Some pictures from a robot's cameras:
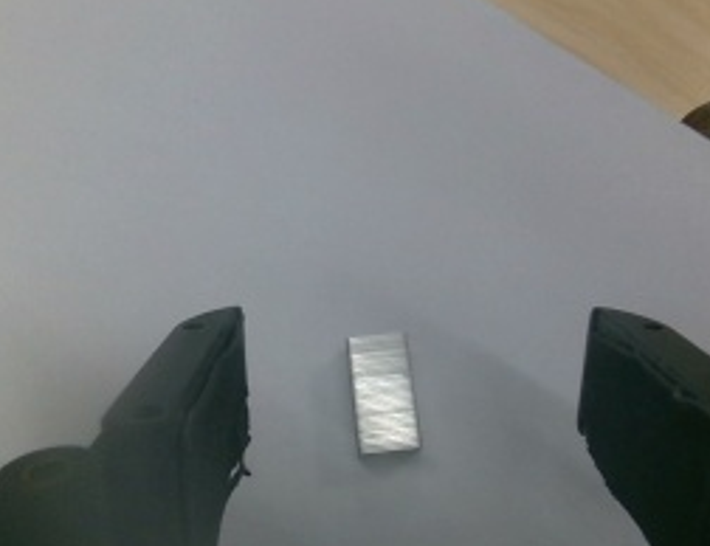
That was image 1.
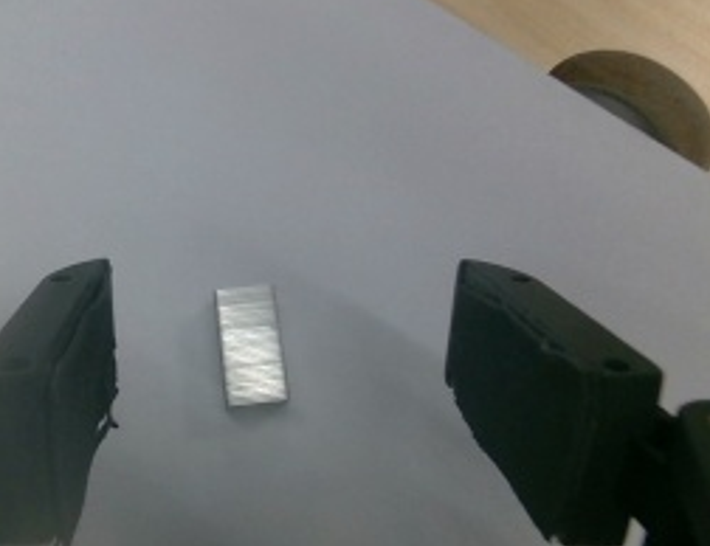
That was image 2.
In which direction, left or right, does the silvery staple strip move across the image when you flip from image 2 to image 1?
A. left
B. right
B
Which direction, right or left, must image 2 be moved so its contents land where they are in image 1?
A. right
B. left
A
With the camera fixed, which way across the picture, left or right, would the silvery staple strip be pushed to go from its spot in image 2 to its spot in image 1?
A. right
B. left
A
